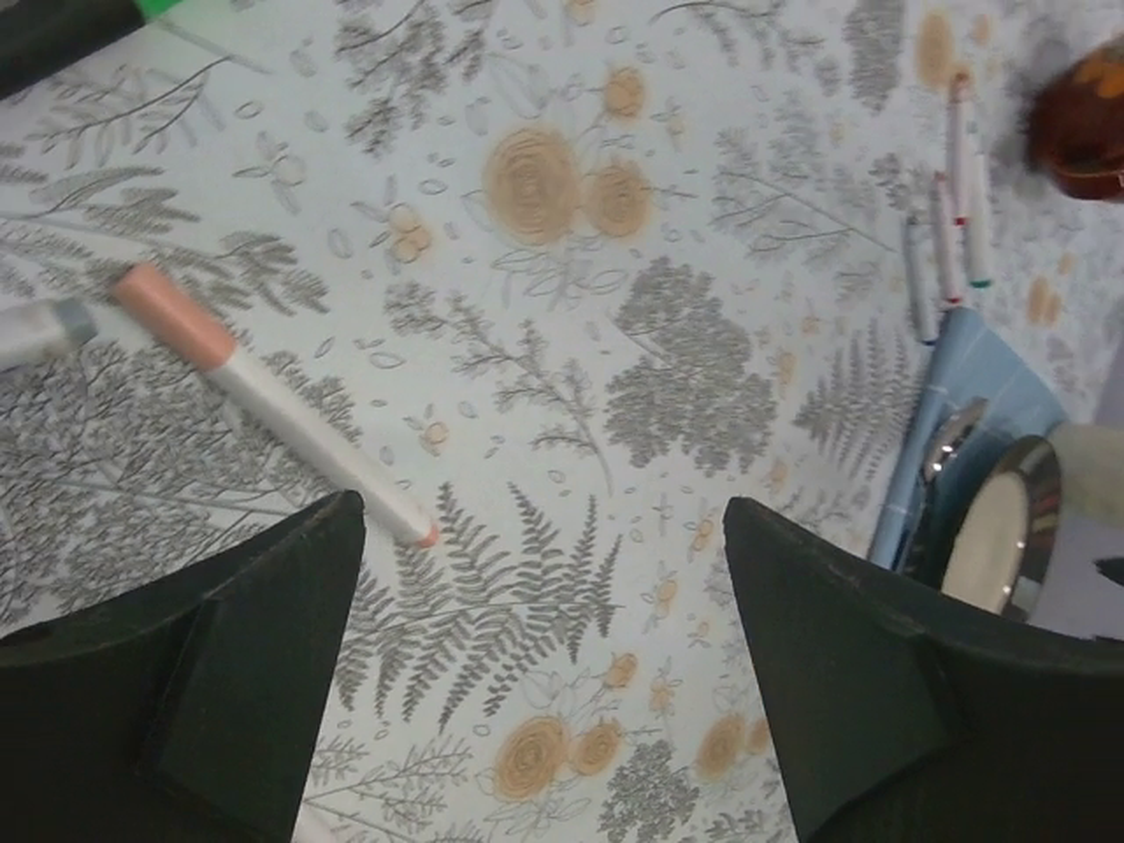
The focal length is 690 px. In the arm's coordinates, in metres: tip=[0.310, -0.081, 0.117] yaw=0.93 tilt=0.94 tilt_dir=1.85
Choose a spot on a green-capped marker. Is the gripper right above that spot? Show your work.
Green-capped marker: pixel (44, 34)
Spot straight below the gripper: (356, 441)
Gap right in the image: about -0.073 m
Gap up in the image: about 0.101 m
Image right, in the arm's axes = (cos(yaw), sin(yaw)) = (cos(0.93), sin(0.93)) = (0.598, 0.802)
Image up, in the arm's axes = (-sin(yaw), cos(yaw)) = (-0.802, 0.598)
Move = gap right * image right + gap up * image up = -0.073 * (0.598, 0.802) + 0.101 * (-0.802, 0.598) = (-0.125, 0.002) m
Goal = tip + move = (0.310, -0.081) + (-0.125, 0.002) = (0.185, -0.079) m
Distance to move = sqrt((-0.125)^2 + 0.002^2) = 0.125 m
Lined up (within 0.02 m)? 0.125 >= 0.02, so no
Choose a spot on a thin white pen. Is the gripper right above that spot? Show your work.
Thin white pen: pixel (922, 315)
Spot straight below the gripper: (356, 441)
Gap right in the image: about 0.373 m
Gap up in the image: about 0.037 m
Image right, in the arm's axes = (cos(yaw), sin(yaw)) = (cos(0.93), sin(0.93)) = (0.598, 0.802)
Image up, in the arm's axes = (-sin(yaw), cos(yaw)) = (-0.802, 0.598)
Move = gap right * image right + gap up * image up = 0.373 * (0.598, 0.802) + 0.037 * (-0.802, 0.598) = (0.193, 0.321) m
Goal = tip + move = (0.310, -0.081) + (0.193, 0.321) = (0.503, 0.240) m
Distance to move = sqrt(0.193^2 + 0.321^2) = 0.375 m
Lined up (within 0.02 m)? 0.375 >= 0.02, so no
